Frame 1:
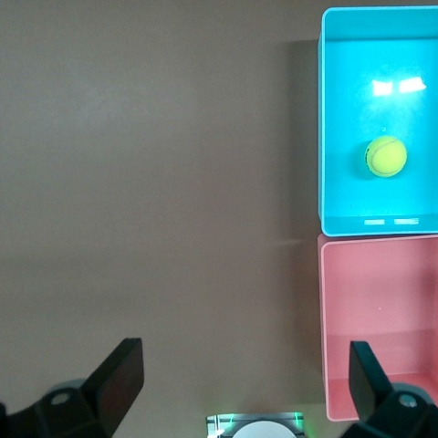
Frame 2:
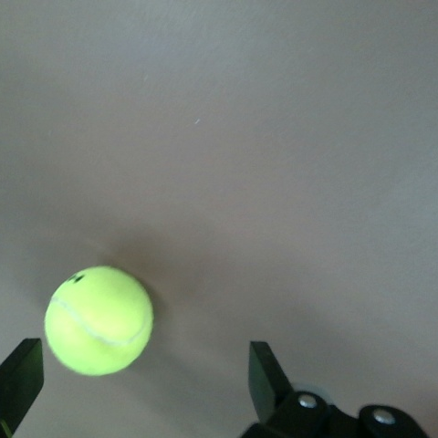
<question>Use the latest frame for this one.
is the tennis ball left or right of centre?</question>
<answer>Left.</answer>
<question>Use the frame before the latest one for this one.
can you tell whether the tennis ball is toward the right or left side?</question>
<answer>Right.</answer>
